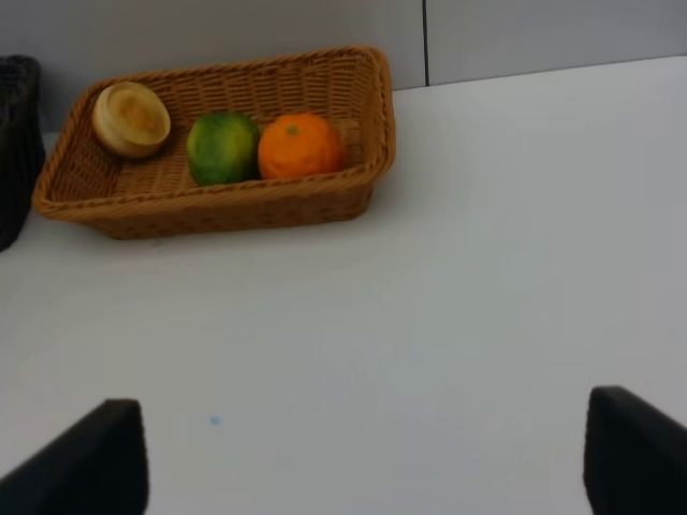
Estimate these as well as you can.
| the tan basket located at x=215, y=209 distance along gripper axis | 0.40 metres |
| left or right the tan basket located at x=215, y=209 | Left |
